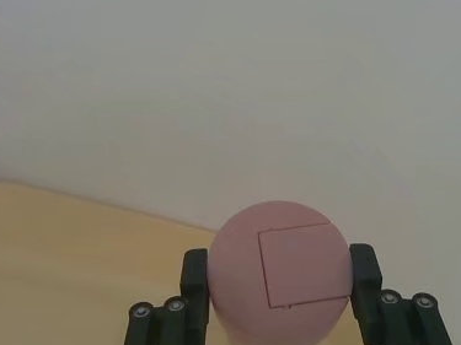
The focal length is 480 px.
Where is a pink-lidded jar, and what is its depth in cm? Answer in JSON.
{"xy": [273, 311], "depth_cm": 15.7}
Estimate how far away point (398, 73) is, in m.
0.288
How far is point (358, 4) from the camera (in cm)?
27.3
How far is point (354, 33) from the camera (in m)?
0.283
